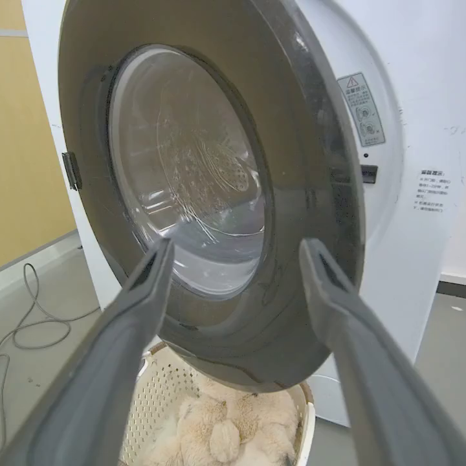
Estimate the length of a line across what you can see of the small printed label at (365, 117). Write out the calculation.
True span ≈ 8.1 cm
Endpoints: (350, 75), (376, 144)
Span in the image = √((376 - 350)² + (144 - 75)²) = 74 px
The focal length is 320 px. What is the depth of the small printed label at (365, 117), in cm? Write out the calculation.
Depth = focal length · true span / span in the image = 320 · 8.1 / 74 = 35.0 cm
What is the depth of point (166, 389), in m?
0.607
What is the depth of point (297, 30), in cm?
18.0
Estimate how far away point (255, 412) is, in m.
0.465
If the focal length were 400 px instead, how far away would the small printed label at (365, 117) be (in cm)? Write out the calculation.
Depth = focal length · true span / span in the image = 400 · 8.1 / 74 = 43.8 cm
